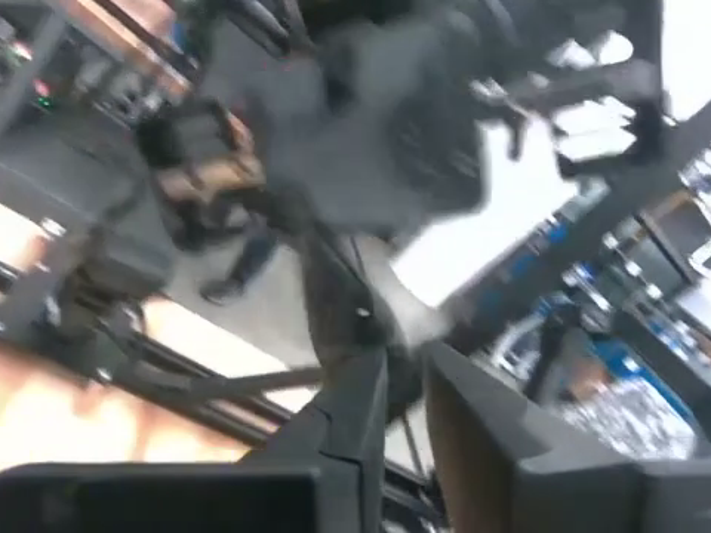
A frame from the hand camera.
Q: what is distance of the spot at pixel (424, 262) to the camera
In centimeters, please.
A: Approximately 440.8 cm.
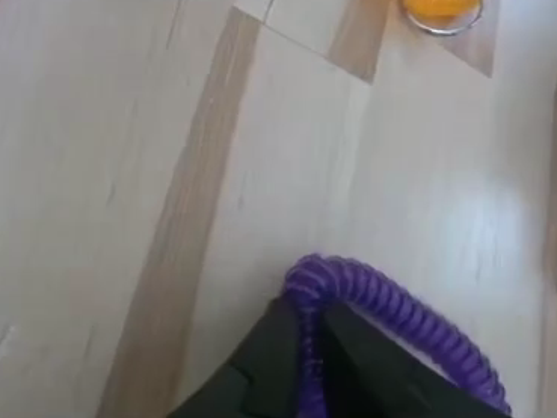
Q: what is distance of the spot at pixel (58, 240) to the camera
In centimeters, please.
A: Approximately 8.2 cm.
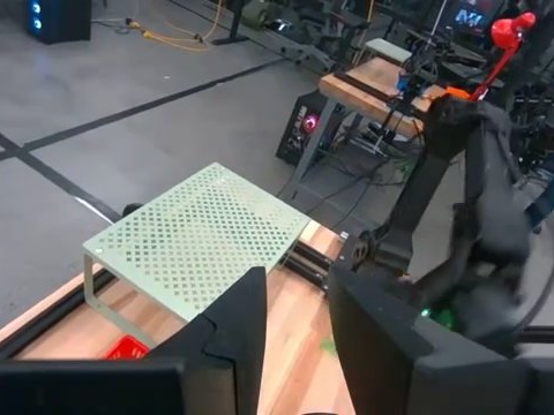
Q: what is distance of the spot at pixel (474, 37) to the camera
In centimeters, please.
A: Approximately 285.6 cm.
